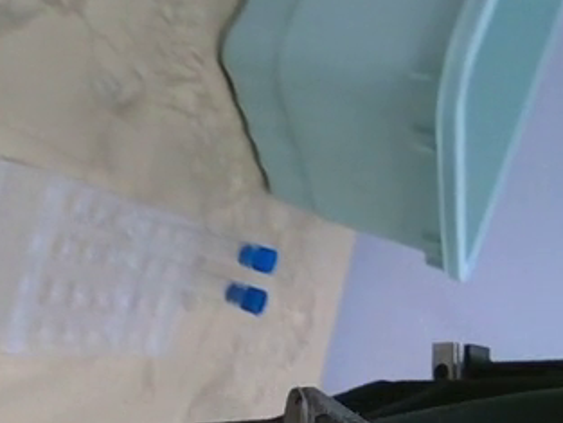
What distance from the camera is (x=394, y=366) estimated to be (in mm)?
817

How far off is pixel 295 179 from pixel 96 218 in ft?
0.618

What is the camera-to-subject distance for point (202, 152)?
0.476 m

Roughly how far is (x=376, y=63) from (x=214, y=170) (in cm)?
13.4

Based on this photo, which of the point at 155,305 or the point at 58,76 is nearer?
the point at 58,76

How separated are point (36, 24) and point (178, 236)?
18.7 cm

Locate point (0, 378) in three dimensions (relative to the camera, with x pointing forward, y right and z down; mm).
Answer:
(340, -130, 78)

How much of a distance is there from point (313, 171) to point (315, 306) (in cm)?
27.0

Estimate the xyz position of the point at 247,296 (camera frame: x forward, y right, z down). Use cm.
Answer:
(57.9, -2.7, 6.3)

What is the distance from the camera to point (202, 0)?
0.437 metres

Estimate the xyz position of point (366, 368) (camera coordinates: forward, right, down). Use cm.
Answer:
(82.6, 8.5, 16.4)

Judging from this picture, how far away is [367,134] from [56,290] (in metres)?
0.193

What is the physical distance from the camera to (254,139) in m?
0.524

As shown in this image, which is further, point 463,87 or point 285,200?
point 285,200

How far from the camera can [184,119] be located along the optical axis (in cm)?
44.8

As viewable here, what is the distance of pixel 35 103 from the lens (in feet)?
1.064

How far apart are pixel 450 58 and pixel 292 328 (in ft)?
1.229

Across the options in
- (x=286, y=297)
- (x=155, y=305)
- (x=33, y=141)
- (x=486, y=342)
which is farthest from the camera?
(x=486, y=342)

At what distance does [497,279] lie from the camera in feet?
2.590

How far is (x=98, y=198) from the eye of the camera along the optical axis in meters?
0.384

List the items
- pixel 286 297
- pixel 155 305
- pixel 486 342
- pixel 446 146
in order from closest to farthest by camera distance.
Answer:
1. pixel 446 146
2. pixel 155 305
3. pixel 286 297
4. pixel 486 342

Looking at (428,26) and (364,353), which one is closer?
(428,26)

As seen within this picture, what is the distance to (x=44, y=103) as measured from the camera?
32.9 cm
